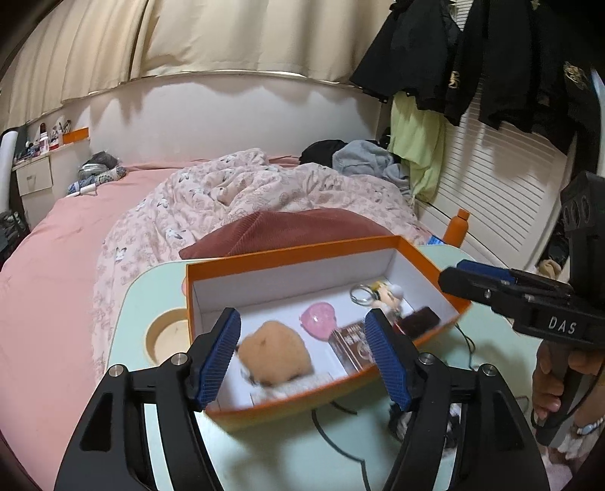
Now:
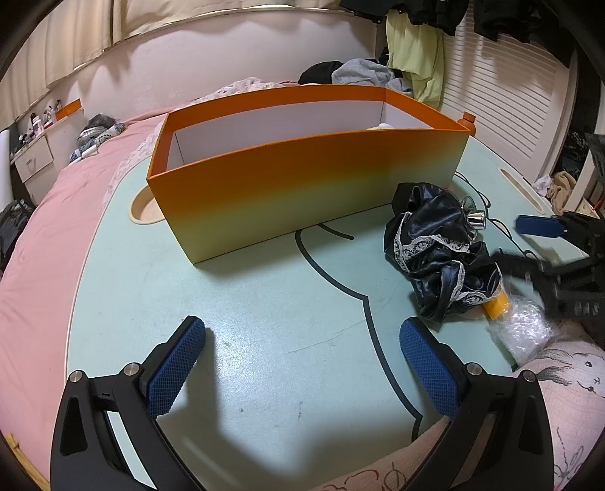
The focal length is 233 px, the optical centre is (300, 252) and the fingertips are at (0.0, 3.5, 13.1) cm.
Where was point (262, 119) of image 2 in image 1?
[273, 276]
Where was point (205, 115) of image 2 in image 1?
[223, 270]
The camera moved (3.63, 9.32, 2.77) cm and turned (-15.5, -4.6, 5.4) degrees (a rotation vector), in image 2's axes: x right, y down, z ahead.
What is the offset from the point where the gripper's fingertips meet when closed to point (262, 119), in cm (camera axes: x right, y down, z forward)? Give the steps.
Match in image 1: (273, 276)
Lens distortion: too large to triangulate
Depth ≈ 19.9 cm
Right of the camera ≈ -3.7 cm
Down from the camera ≈ -13.1 cm
From the fingertips = (right, down, depth) − fingertips = (-3.7, -13.1, 19.9) − (0.0, 3.5, 13.1) = (-3.7, -16.6, 6.8) cm
Between the fingers? no
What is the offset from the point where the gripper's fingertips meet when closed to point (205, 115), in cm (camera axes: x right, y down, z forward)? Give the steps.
Match in image 1: (223, 270)
Lens distortion: too large to triangulate
Depth ≈ 17.4 cm
Right of the camera ≈ -8.8 cm
Down from the camera ≈ -12.6 cm
From the fingertips = (right, down, depth) − fingertips = (-8.8, -12.6, 17.4) − (0.0, 3.5, 13.1) = (-8.8, -16.1, 4.3) cm
Between the fingers? no
